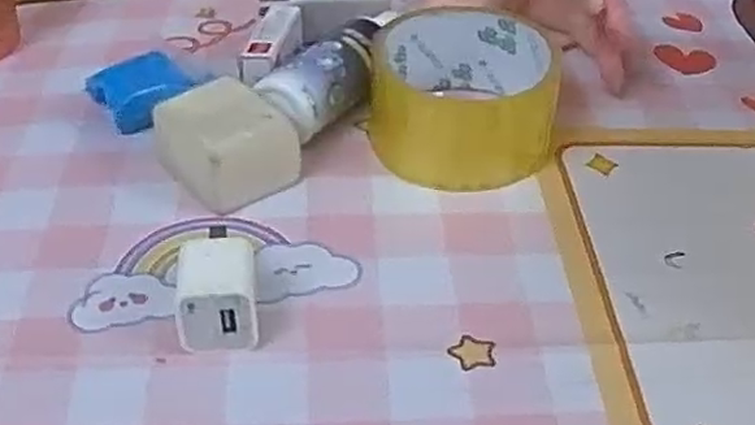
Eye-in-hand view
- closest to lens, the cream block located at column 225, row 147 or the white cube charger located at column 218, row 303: The white cube charger
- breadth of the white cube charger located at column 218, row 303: 2.7 cm
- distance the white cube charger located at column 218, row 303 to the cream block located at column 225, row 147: 8.2 cm
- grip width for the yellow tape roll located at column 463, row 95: 7.7 cm
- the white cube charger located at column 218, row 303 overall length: 4.0 cm
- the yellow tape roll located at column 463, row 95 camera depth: 38.1 cm
